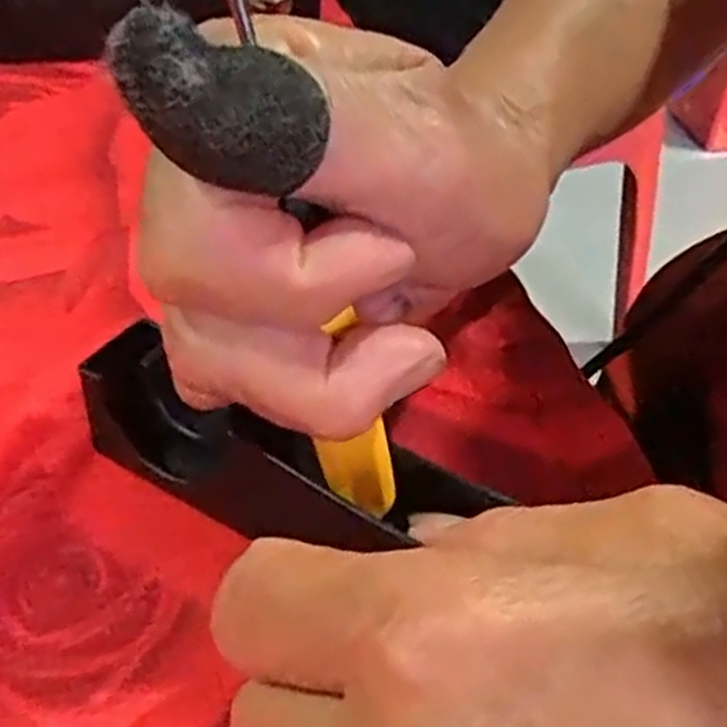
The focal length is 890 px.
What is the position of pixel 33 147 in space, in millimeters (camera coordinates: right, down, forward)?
(-129, -84, 337)

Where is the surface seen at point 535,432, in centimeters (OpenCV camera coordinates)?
(4.5, 1.8, 24.2)

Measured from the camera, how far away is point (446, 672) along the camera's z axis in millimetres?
121

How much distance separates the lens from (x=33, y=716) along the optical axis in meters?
0.175

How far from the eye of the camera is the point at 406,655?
124 mm

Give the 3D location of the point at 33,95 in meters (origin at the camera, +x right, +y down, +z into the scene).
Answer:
(-0.143, -0.116, 0.374)

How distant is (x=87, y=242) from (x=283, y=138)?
17.7 cm

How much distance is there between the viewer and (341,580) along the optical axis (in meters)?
0.139

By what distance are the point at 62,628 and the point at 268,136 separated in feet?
0.394

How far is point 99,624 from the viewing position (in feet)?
0.631

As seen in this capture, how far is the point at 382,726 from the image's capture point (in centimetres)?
12.3

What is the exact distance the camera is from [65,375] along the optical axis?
9.51 inches

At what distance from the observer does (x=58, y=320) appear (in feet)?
0.861

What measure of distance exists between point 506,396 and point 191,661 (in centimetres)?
11.3

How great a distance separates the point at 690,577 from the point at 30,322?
0.197 m

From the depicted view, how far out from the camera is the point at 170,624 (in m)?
0.194
